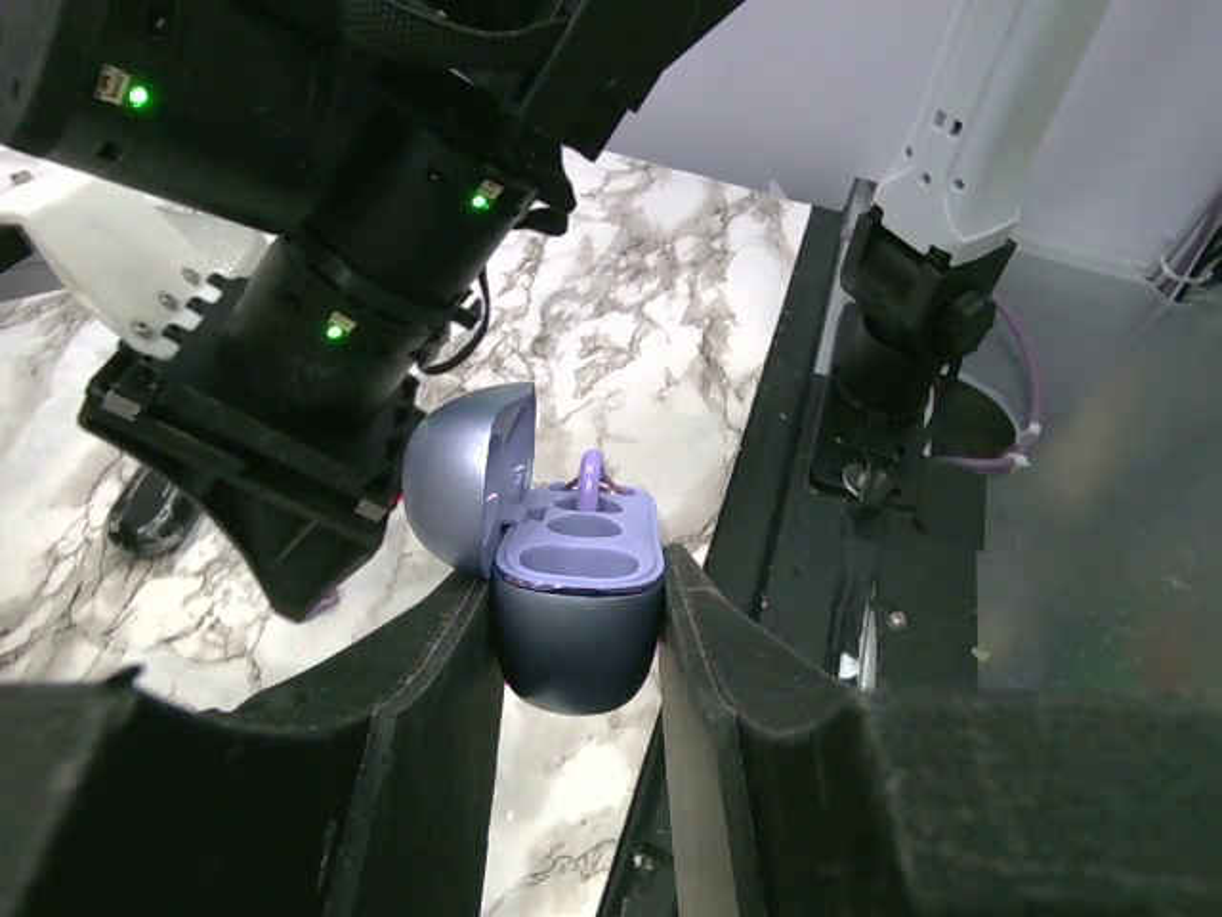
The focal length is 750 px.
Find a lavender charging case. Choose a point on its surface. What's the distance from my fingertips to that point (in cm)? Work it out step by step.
Where the fingertips would meet: at (584, 562), depth ~ 14.9 cm
Lavender charging case: at (575, 574), depth ~ 11.6 cm
Forward = object depth - fingertip depth = 11.6 - 14.9 = -3.3 cm
Right of the fingertips ~ 0.0 cm
Down from the fingertips ~ -0.2 cm
Distance = sqrt(forward**2 + right**2 + down**2) = sqrt((-3.3)**2 + 0.0**2 + (-0.2)**2) = 3.3 cm
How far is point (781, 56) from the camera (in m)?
0.66
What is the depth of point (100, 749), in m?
0.04
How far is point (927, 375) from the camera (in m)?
0.48
